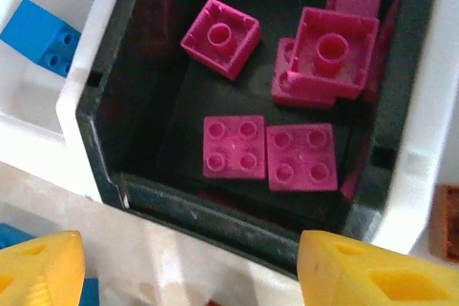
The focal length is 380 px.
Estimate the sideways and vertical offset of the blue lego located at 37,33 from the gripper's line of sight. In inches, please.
left: 3.7; up: 0.5
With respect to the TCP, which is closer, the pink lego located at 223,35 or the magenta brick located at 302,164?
magenta brick
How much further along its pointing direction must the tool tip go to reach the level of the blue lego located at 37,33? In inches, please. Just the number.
6.3
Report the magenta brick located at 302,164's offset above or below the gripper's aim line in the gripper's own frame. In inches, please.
down: 1.2
